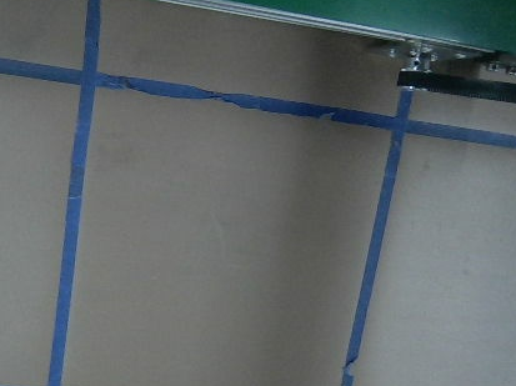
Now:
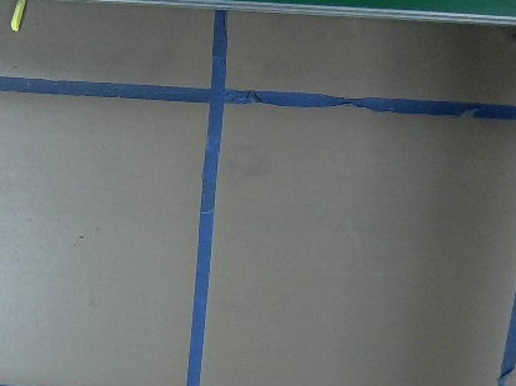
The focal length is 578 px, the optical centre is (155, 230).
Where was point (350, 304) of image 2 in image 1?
[212, 294]
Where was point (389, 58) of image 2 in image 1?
[257, 56]
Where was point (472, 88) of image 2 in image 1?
[331, 91]
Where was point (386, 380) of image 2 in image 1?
[243, 368]
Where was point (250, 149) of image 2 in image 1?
[120, 135]
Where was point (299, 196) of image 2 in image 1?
[167, 186]
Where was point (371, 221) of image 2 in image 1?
[235, 214]
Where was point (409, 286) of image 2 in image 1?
[267, 278]
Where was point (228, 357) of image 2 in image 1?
[91, 346]
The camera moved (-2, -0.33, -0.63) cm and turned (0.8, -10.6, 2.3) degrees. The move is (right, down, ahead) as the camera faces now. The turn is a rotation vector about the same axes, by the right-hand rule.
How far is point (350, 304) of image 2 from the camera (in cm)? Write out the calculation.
Match in image 1: (212, 294)
Lens distortion: small
Without the rotation = (212, 294) rotated by (-0.8, 10.6, -2.3) degrees = (326, 300)
Disparity in x = 326 - 350 = -24 px
Pixels from centre = 326 - 155 = 171 px
Depth = (focal length · move right - pixels from centre · move ahead) / disparity = (578 · (-2) - 171 · (-0.63)) / (-24) = (-1156 - (-107.73)) / (-24) = -1048.27 / (-24) = 43.7 cm
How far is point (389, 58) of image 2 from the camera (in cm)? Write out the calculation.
Match in image 1: (257, 56)
Lens distortion: small
Without the rotation = (257, 56) rotated by (-0.8, 10.6, -2.3) degrees = (364, 50)
Disparity in x = 364 - 389 = -25 px
Pixels from centre = 364 - 155 = 209 px
Depth = (focal length · move right - pixels from centre · move ahead) / disparity = (578 · (-2) - 209 · (-0.63)) / (-25) = (-1156 - (-131.67)) / (-25) = -1024.33 / (-25) = 41.0 cm
